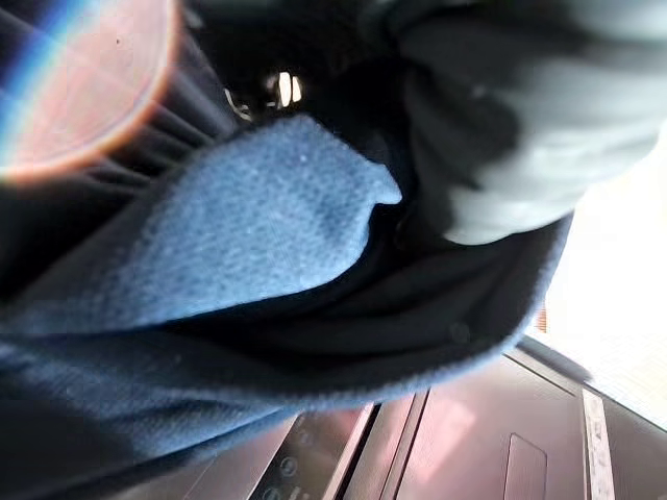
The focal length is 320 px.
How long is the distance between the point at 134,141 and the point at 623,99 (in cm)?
12.6

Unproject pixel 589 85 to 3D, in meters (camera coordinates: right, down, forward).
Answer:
(0.059, -0.043, 0.077)

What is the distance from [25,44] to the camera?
3.70 inches

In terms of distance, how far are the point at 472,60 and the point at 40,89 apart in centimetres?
12.6

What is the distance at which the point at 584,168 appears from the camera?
2.77 inches

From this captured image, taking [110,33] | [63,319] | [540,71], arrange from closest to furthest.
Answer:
1. [63,319]
2. [540,71]
3. [110,33]

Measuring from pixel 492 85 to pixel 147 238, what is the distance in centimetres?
9.1

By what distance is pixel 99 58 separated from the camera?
0.397 feet

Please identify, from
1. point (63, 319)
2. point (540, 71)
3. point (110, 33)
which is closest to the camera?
point (63, 319)

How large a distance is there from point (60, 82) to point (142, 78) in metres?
0.035

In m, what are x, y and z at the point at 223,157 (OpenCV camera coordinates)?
(-0.023, -0.022, 0.063)

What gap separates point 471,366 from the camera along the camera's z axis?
0.070m

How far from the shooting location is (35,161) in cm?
8.6

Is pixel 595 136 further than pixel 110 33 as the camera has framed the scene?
No

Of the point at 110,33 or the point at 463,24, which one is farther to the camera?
the point at 110,33

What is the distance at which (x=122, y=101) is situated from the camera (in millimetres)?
112

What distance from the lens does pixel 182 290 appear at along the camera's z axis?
2.38 inches

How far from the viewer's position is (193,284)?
61 millimetres

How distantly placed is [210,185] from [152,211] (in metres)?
0.015

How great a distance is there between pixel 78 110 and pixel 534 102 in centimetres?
13.3

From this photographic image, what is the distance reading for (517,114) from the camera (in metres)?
0.087

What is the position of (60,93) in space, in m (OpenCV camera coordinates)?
(-0.088, -0.056, 0.103)
